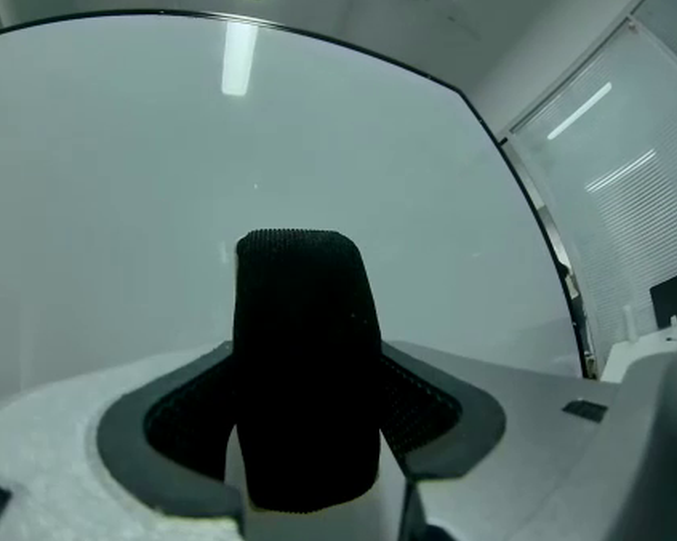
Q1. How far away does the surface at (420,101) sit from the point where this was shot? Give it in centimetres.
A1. About 28.0 cm

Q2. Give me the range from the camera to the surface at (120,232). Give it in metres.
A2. About 0.092 m

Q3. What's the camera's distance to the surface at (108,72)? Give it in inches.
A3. About 3.9 in

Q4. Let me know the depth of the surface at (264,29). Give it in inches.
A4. About 7.8 in

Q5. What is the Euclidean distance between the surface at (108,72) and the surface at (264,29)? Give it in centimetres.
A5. About 20.1 cm

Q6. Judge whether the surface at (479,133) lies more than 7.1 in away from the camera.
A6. Yep

